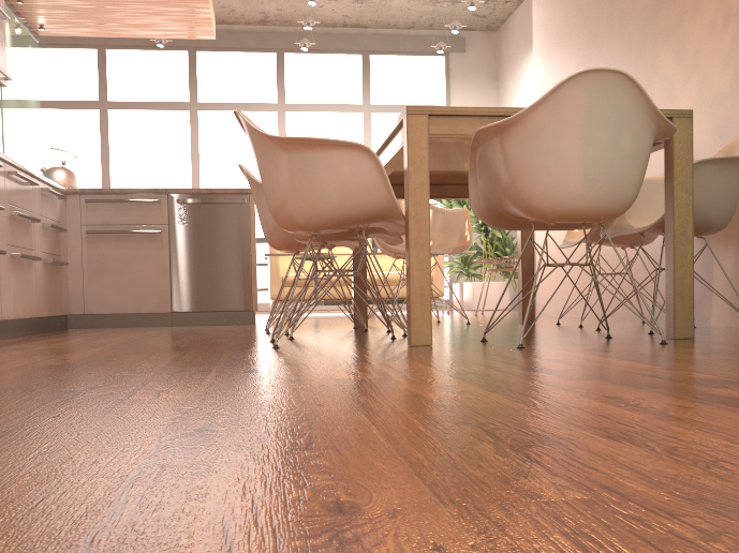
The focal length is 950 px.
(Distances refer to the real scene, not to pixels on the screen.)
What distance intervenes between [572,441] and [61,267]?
17.6ft

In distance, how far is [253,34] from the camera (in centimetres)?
1141

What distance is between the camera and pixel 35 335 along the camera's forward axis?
16.4 feet

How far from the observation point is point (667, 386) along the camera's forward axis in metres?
1.68

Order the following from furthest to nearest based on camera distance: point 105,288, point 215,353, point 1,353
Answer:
point 105,288 > point 1,353 > point 215,353

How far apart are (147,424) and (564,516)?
2.48ft

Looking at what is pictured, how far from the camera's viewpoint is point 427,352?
9.43 feet

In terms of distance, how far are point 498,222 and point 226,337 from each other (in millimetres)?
1508

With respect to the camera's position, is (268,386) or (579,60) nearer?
(268,386)

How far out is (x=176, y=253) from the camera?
624cm

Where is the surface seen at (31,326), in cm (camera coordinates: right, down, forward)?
(-183, 27, 521)

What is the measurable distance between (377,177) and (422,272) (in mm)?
371

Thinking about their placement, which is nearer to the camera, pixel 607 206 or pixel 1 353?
pixel 607 206

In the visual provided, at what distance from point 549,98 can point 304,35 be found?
8.92 meters

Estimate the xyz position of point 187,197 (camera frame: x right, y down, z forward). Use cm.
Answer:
(-118, -51, 625)

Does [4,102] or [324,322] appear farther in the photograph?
[4,102]

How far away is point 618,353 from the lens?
2632mm

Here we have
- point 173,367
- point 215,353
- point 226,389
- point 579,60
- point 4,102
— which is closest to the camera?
point 226,389

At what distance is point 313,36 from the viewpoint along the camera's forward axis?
11.5 meters

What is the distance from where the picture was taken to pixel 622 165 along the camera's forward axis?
3029 millimetres

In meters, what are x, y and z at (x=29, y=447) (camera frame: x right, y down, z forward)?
(-0.40, 0.20, 1.13)

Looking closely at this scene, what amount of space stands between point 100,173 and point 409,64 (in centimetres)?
387

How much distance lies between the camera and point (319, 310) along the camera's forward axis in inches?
451
